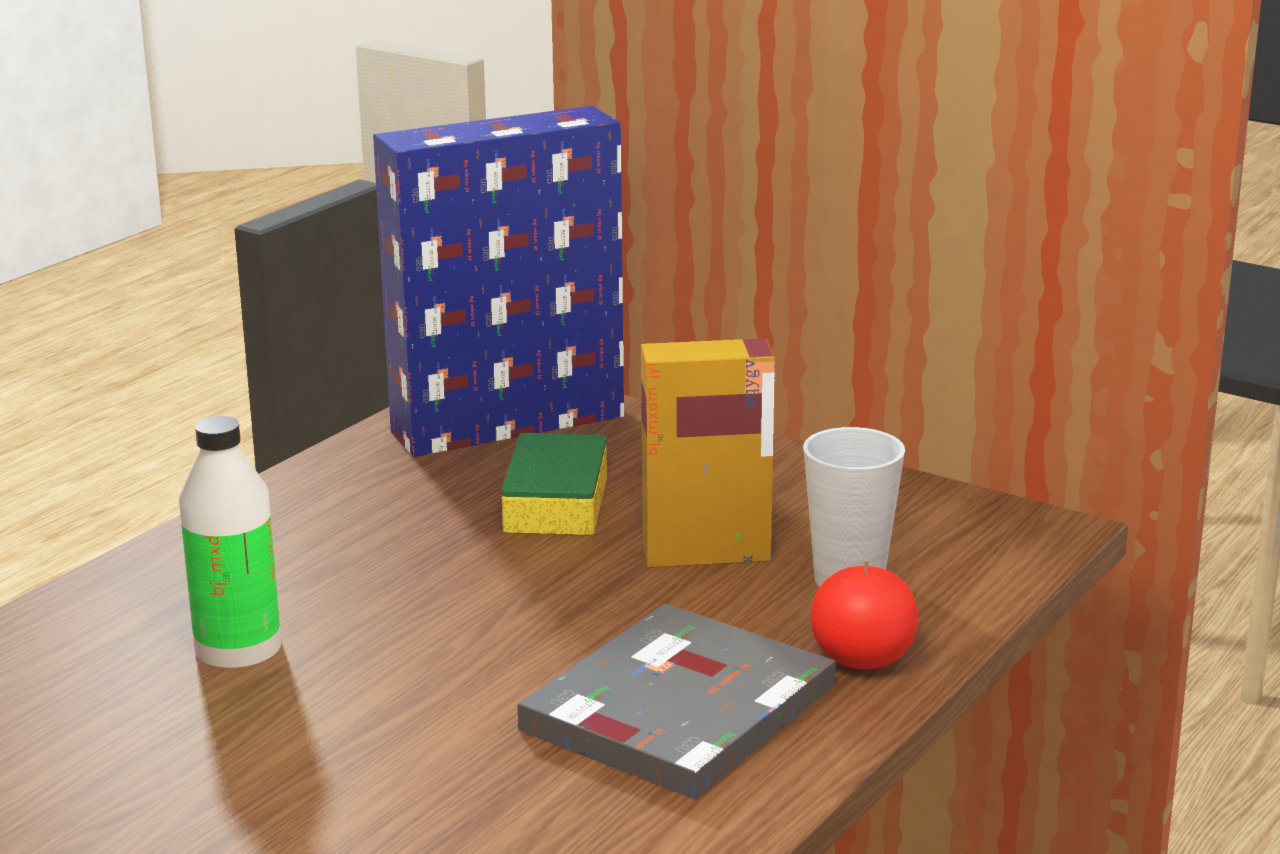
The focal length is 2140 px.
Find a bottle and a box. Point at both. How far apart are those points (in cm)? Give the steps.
Bottle: pixel (228, 551), depth ≈ 147.8 cm
Box: pixel (677, 699), depth ≈ 142.9 cm
Offset across the image ≈ 32.3 cm
Depth offset = 147.8 - 142.9 = 4.9 cm
Distance = sqrt(offset across the image^2 + depth offset^2) = sqrt(32.3^2 + 4.9^2) = 32.7 cm
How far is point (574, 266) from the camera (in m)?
1.83
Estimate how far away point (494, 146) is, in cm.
176.2
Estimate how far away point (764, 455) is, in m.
1.62
